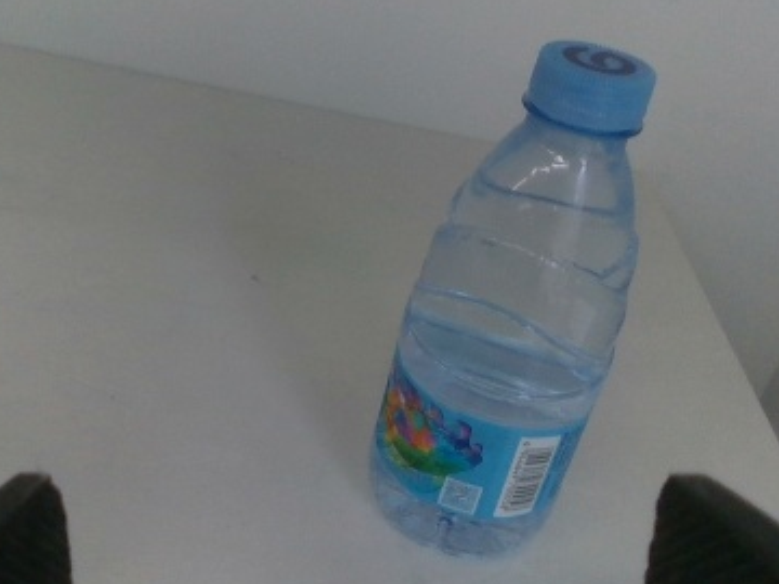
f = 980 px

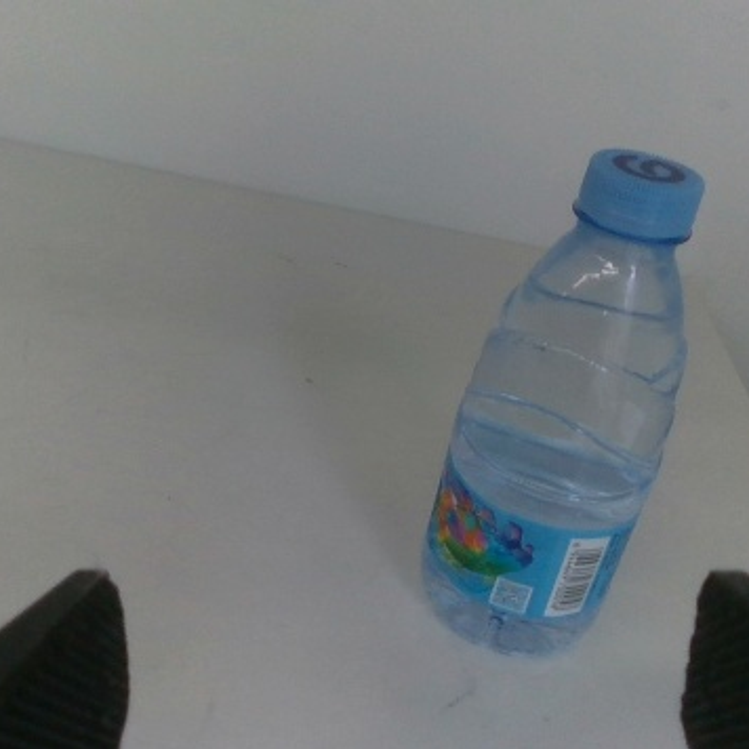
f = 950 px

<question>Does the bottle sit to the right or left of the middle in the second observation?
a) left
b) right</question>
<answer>b</answer>
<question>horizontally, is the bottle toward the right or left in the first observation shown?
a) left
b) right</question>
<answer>b</answer>
